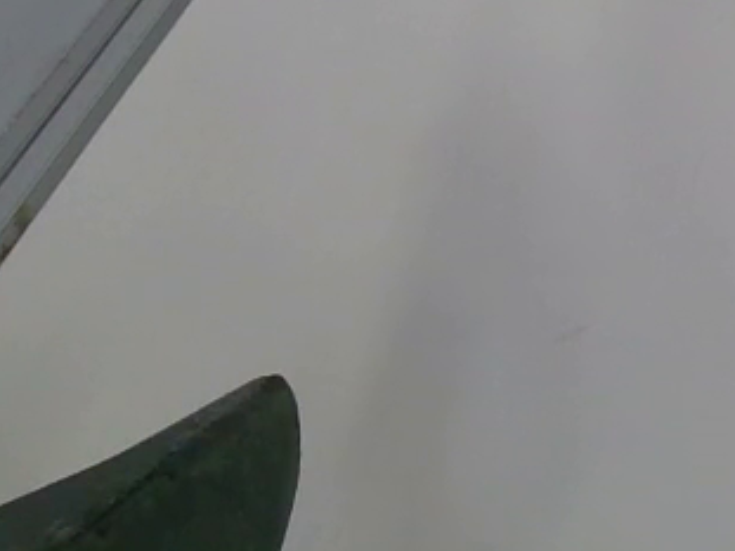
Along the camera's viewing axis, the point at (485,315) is 27.9 centimetres out.
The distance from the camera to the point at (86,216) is 32.4 centimetres.
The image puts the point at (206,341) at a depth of 29.1 centimetres.
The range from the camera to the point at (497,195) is 30.2 centimetres.
